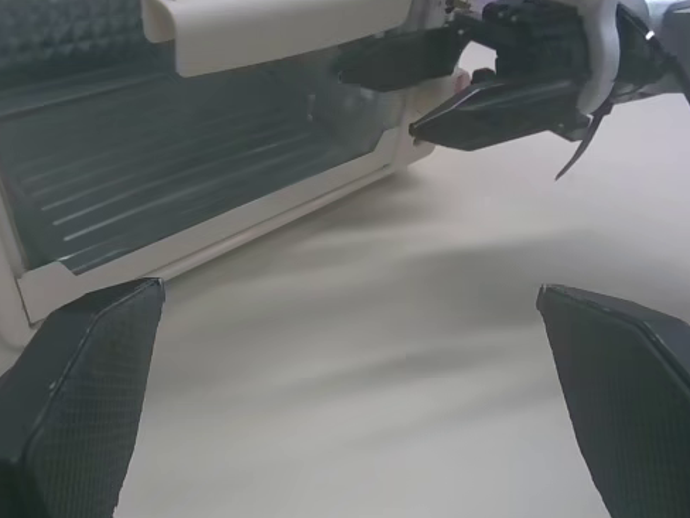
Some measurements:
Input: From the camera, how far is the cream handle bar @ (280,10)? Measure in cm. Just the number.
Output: 20.5
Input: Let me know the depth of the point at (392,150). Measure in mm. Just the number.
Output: 364
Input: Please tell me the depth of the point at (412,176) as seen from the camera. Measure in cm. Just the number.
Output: 40.0
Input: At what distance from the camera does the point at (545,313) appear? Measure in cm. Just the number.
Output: 10.4
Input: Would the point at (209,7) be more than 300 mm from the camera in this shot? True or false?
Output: false
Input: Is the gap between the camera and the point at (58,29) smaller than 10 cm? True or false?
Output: false
